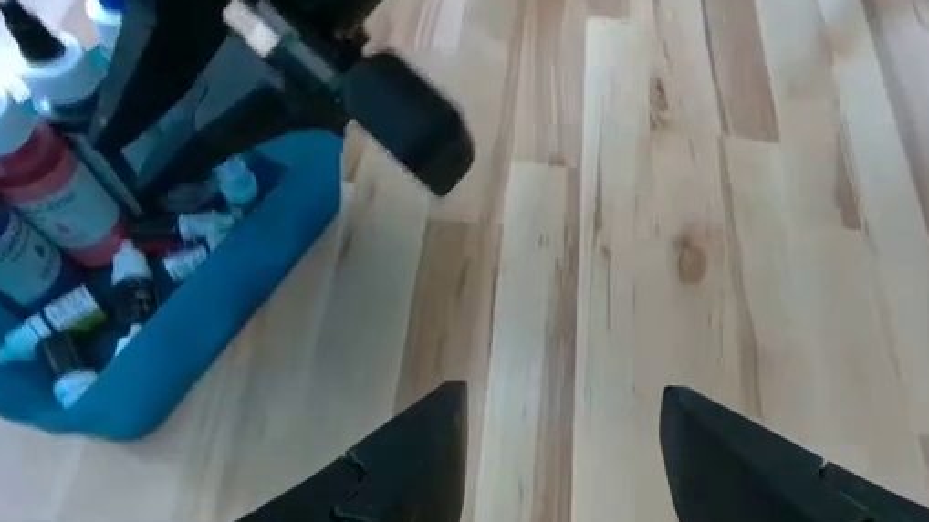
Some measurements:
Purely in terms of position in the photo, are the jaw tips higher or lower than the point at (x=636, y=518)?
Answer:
Higher.
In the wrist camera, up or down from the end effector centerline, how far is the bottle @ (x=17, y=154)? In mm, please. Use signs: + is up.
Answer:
35
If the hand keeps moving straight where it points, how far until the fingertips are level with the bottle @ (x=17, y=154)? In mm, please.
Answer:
147
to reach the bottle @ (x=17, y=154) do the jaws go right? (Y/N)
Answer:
N.
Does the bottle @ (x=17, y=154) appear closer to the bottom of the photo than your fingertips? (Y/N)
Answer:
N.
